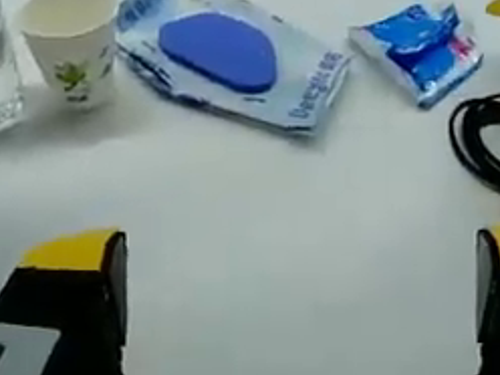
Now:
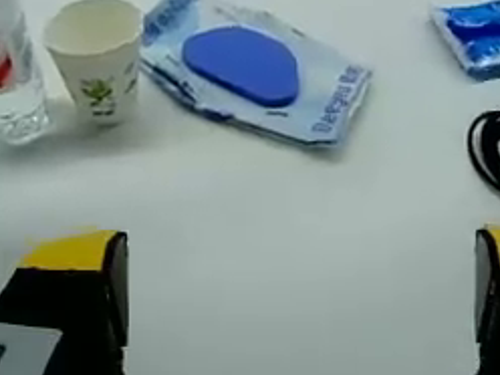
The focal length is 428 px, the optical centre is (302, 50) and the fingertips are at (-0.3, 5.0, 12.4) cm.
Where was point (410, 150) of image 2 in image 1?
[390, 137]
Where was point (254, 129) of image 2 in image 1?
[231, 115]
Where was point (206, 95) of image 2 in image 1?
[182, 81]
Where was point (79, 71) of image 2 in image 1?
[53, 54]
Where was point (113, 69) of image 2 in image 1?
[88, 52]
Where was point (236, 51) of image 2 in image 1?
[213, 37]
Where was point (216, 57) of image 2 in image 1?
[193, 43]
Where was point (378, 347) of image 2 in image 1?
[361, 339]
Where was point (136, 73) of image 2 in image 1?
[111, 58]
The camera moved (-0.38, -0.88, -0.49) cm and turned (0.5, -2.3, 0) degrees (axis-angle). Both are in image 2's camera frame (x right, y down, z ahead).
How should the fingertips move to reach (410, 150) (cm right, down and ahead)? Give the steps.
Match in image 1: (390, 137)
Lens distortion: small
With the camera's turn undone = (390, 137) rotated by (-0.5, 2.3, 0) degrees = (408, 142)
Parallax in y = 142 - 150 = -8 px, too small to triangulate
Estimated depth ~ 33.9 cm
Right of the camera ~ 8.9 cm
Down from the camera ~ 8.3 cm
From the fingertips = (right, down, depth) - fingertips = (8.9, 8.3, 33.9) - (-0.3, 5.0, 12.4) = (9.2, 3.3, 21.5) cm
Is that point where the fingertips would close? no
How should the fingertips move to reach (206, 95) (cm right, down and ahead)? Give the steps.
Match in image 1: (182, 81)
Lens distortion: small
With the camera's turn undone = (182, 81) rotated by (-0.5, 2.3, 0) degrees = (200, 84)
Parallax in y = 84 - 95 = -11 px
Pixels from centre = 84 - 50 = 34 px
Depth = (focal length * move down - pixels from centre * move ahead) / parallax = (428 * (-0.88) - 34 * (-0.49)) / (-11) = (-376.64 - (-16.66)) / (-11) = -359.98 / (-11) = 32.7 cm
Right of the camera ~ -7.5 cm
Down from the camera ~ 3.6 cm
From the fingertips = (right, down, depth) - fingertips = (-7.5, 3.6, 32.7) - (-0.3, 5.0, 12.4) = (-7.2, -1.4, 20.3) cm
Is that point where the fingertips would close? no
